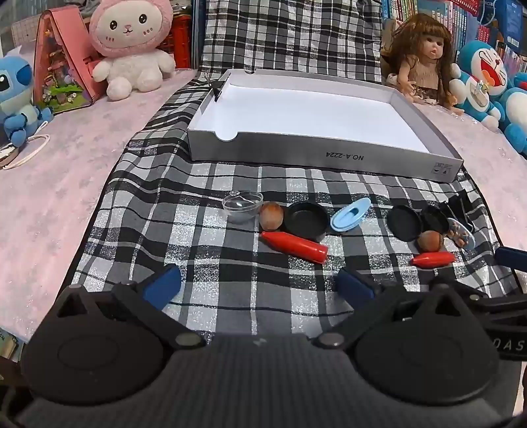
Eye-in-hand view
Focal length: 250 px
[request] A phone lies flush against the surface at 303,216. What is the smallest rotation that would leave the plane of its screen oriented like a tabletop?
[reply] 5 deg.
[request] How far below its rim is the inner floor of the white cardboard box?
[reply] 3.2 cm.
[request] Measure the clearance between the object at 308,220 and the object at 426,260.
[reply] 7.0 cm.
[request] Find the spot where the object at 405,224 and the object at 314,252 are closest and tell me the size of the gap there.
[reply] 6.5 cm.
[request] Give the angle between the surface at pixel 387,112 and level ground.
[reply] 1 deg.
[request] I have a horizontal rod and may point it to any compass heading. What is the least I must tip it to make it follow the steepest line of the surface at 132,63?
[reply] 80 deg.
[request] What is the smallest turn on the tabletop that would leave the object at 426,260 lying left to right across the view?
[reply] 5 deg.
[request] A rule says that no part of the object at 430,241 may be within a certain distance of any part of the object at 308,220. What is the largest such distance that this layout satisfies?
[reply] 7.7 cm.
